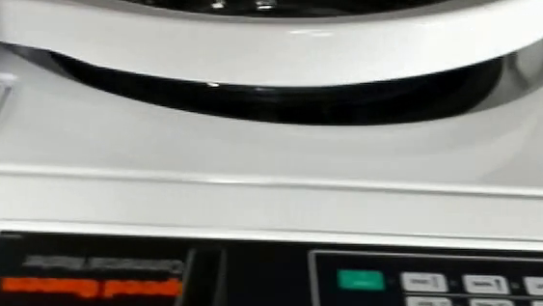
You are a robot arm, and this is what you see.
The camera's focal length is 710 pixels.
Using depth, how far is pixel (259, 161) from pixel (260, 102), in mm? Approximately 69 mm.
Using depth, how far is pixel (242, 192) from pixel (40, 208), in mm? Approximately 115 mm.
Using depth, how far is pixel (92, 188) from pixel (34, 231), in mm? Approximately 47 mm.
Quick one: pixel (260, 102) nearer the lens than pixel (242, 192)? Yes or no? No.
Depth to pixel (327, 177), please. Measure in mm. Approximately 442 mm.
